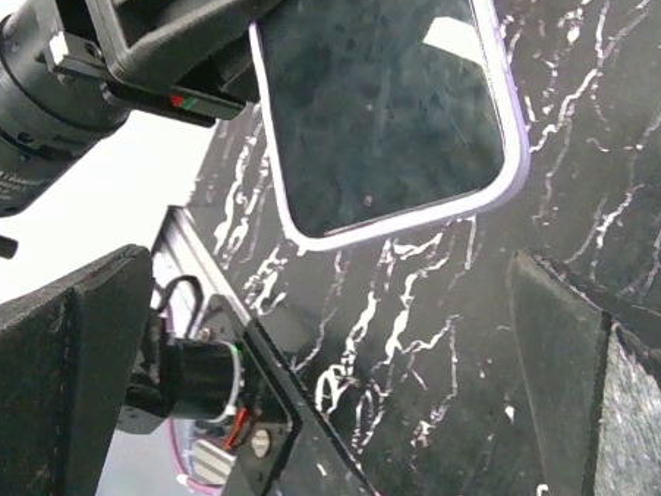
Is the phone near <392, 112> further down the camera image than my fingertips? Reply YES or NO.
NO

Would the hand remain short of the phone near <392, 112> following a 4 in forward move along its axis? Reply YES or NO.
NO

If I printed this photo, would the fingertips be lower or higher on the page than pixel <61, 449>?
higher

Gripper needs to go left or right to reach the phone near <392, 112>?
right

